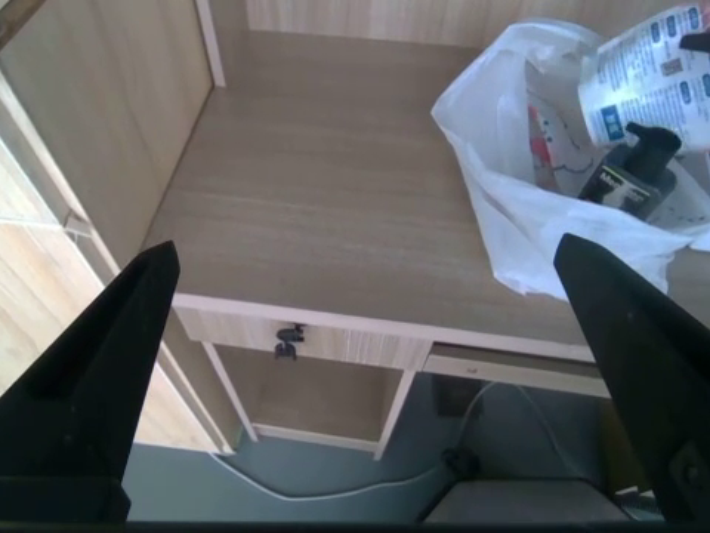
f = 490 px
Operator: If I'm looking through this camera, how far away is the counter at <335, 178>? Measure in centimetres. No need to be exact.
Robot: 57 cm.
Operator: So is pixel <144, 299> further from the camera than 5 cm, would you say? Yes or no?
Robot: yes
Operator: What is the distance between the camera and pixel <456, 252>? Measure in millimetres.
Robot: 516 mm.
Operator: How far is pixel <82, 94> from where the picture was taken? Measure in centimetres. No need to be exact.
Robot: 36 cm or so.
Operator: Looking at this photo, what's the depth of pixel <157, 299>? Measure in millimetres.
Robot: The depth is 116 mm.
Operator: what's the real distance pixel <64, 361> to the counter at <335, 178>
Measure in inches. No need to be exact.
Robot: Somewhere around 19 in.
